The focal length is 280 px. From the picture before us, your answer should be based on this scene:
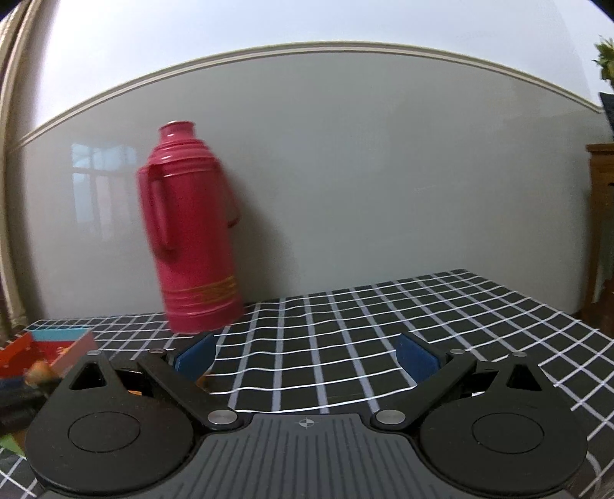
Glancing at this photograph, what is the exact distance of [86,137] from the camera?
504 millimetres

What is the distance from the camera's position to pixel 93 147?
0.511 m

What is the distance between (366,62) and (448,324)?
1.826 ft

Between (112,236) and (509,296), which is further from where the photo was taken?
(112,236)

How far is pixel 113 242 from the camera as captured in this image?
0.556 m

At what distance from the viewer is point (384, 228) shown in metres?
0.581

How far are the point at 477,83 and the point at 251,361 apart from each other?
800 millimetres

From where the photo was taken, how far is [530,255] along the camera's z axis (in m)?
0.616

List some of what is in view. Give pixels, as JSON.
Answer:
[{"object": "wooden stand", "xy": [597, 230]}]

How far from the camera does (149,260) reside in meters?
0.569

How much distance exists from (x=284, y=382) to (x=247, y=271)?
0.322m

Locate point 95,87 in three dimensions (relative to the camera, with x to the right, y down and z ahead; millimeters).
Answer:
(-544, -461, 489)

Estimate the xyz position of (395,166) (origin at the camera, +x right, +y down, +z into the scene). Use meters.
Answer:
(0.191, -0.207, 0.559)

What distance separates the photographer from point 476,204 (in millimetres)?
583

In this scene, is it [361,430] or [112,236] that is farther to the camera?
[112,236]

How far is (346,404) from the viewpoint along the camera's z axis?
248 millimetres

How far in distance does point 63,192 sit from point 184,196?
456 mm

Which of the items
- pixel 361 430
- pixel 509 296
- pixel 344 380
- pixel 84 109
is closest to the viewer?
pixel 361 430
